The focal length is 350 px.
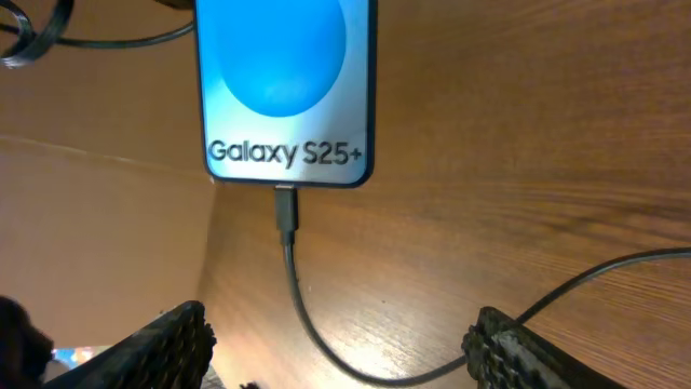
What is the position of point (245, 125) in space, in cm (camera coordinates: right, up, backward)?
(-3.9, 2.7, -14.1)

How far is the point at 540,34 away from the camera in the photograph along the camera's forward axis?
0.28 metres

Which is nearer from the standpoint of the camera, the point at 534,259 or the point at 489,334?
the point at 489,334

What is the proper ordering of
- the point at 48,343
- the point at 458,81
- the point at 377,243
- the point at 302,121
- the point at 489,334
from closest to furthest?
the point at 489,334 → the point at 302,121 → the point at 48,343 → the point at 458,81 → the point at 377,243

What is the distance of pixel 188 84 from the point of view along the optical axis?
0.81 m

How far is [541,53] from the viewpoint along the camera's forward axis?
0.28 metres

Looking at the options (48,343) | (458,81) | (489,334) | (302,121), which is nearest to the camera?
(489,334)

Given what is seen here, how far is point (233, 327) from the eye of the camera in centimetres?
65.8

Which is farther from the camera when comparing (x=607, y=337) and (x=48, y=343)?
(x=48, y=343)

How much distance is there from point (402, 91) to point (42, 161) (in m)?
0.71

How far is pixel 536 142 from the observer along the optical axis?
0.897 ft

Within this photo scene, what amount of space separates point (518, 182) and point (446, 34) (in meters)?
0.18

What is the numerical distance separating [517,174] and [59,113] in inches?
32.11

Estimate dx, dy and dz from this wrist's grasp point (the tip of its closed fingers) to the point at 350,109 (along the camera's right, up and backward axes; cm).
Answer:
(0.3, 6.6, -3.6)

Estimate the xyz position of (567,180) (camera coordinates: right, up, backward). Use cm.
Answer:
(16.3, 0.9, -25.2)

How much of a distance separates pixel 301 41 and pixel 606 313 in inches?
9.62

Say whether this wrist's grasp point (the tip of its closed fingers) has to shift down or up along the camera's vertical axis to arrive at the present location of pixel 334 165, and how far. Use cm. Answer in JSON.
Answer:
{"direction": "up", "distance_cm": 4.5}

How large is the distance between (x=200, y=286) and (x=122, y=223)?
0.23 metres

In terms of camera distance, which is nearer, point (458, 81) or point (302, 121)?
point (302, 121)

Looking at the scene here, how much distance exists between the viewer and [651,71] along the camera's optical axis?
0.733ft

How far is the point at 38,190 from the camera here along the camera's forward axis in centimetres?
67.4

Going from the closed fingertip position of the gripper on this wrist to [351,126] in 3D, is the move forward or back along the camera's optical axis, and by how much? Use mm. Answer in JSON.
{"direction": "forward", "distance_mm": 37}

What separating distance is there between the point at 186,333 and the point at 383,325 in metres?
0.31

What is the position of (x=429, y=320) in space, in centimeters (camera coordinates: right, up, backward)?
(8.1, -11.8, -32.4)

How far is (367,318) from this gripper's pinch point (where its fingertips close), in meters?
0.31

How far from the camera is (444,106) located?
0.35 meters

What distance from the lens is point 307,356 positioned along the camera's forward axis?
0.47 m
